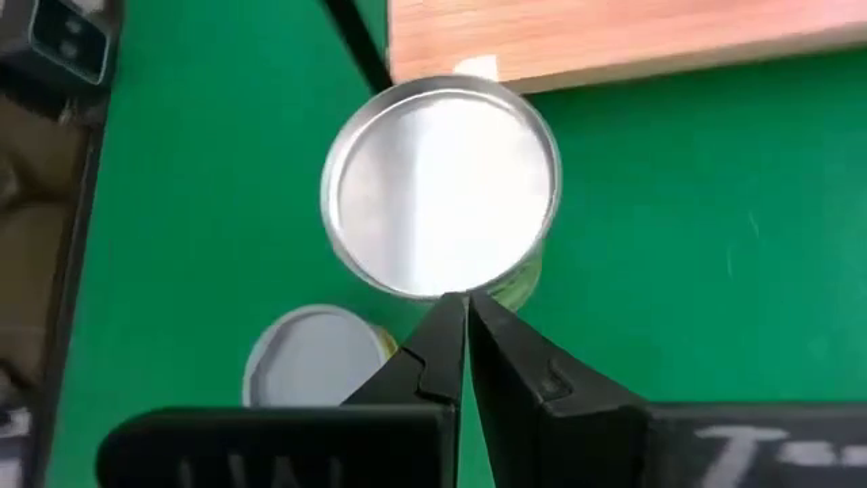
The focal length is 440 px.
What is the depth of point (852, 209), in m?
0.19
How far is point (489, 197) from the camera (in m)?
0.13
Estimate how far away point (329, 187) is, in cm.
13.4
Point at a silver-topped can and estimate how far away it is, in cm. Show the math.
Position in the image: (440, 175)
Opposite edges: (327, 159), (553, 215)
Size in the image = √((553 − 327)² + (215 − 159)²) = 233 px
Physical size ≈ 7.0 cm
Depth = focal length × physical size ÷ size in the image = 440 × 7.0 ÷ 233 = 13.2 cm
